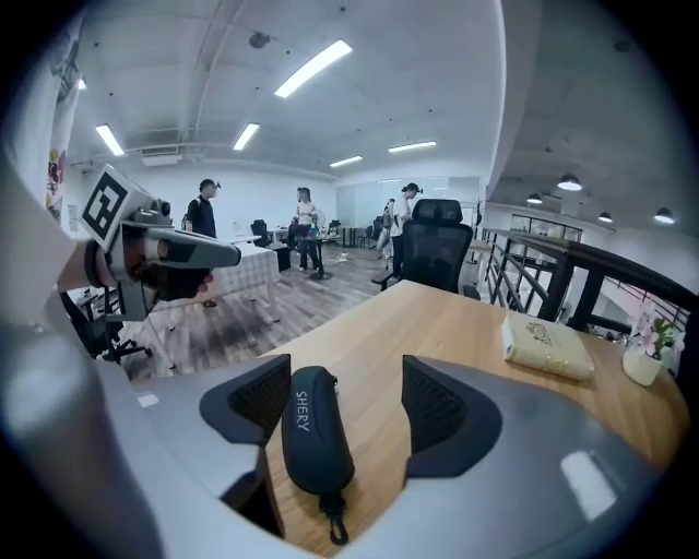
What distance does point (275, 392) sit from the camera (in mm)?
69

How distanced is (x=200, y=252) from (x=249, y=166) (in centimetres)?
562.5

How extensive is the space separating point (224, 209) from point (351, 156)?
4.315 meters

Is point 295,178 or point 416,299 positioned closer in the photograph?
point 416,299

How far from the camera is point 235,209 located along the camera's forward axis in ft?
13.046

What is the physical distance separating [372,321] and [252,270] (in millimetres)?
1273

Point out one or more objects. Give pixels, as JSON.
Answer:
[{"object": "case", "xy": [318, 431]}]

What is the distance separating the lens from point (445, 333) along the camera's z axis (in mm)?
347

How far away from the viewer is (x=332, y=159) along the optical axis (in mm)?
5219

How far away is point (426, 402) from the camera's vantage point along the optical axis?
0.060 m

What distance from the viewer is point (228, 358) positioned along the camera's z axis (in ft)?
3.802

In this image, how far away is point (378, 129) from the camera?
359.6cm

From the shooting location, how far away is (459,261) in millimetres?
1038

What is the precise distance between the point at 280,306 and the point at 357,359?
200.0 centimetres

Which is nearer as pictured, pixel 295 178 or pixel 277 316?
pixel 277 316

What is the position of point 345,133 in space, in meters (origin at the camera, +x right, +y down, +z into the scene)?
(-0.077, -4.131, 3.865)

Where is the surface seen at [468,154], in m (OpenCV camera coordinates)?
(3.200, -3.263, 3.194)

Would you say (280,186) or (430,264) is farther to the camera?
(280,186)
